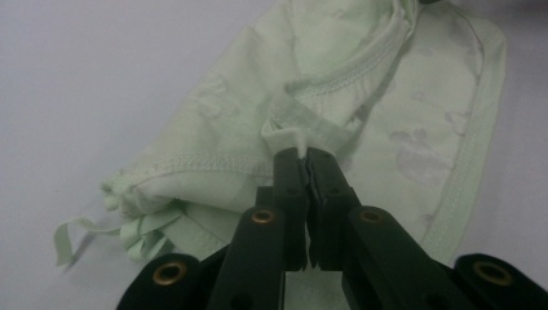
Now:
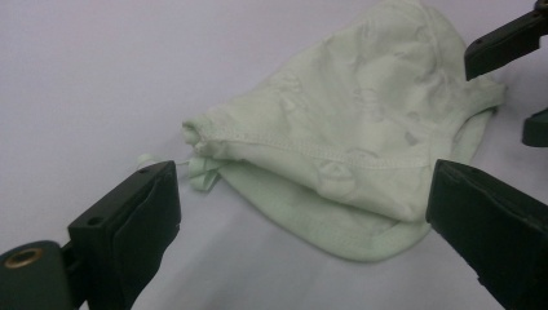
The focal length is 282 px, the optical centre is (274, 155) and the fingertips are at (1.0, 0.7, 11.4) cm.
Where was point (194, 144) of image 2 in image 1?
[118, 208]
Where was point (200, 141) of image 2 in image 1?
[118, 201]
